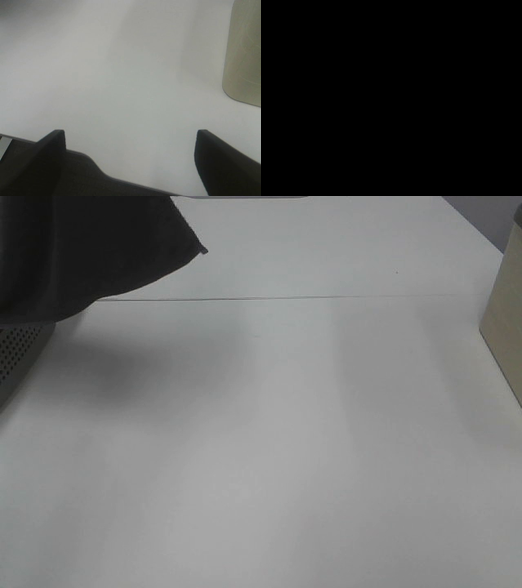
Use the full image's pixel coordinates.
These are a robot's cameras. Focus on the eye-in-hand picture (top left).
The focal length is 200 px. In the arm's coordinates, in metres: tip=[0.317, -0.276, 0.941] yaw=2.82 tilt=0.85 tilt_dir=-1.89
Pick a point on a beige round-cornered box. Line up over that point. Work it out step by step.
Beige round-cornered box: pixel (245, 53)
Spot straight below the gripper: (128, 178)
Error right in the image ≈ 0.174 m
Error up in the image ≈ 0.162 m
Image right, in the arm's axes = (cos(yaw), sin(yaw)) = (cos(2.82), sin(2.82)) = (-0.949, 0.316)
Image up, in the arm's axes = (-sin(yaw), cos(yaw)) = (-0.316, -0.949)
Move = error right × image right + error up × image up = 0.174 × (-0.949, 0.316) + 0.162 × (-0.316, -0.949) = (-0.216, -0.099) m
Goal = tip + move = (0.317, -0.276) + (-0.216, -0.099) = (0.101, -0.375) m
Length of the move = √((-0.216)² + (-0.099)²) = 0.238 m
Lined up to begin with (within 0.02 m)? 0.238 ≥ 0.02, so no
